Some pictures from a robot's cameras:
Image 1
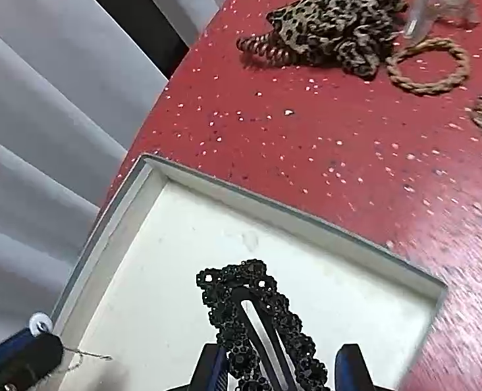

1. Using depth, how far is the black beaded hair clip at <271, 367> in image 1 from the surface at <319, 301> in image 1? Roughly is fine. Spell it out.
One hundred millimetres
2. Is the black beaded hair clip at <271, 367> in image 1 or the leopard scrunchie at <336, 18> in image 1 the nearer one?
The black beaded hair clip
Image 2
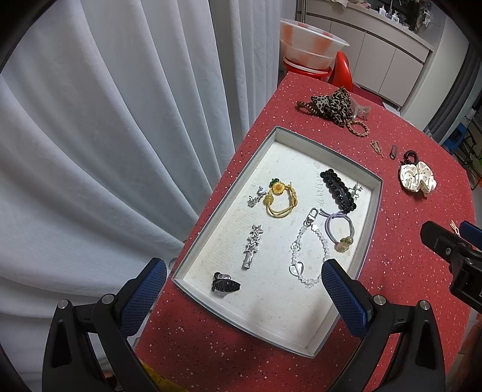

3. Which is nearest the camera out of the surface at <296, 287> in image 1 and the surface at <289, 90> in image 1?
The surface at <296, 287> in image 1
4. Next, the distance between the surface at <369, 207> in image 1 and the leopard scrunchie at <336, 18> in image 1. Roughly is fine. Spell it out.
One hundred thirty-eight millimetres
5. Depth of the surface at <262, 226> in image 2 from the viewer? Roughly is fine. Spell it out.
Two hundred sixty-two millimetres
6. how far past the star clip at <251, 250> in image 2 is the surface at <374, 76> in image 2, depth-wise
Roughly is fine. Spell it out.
Seven hundred sixty-five millimetres
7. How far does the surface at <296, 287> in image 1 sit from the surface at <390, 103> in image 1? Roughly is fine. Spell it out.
One hundred thirty-six millimetres
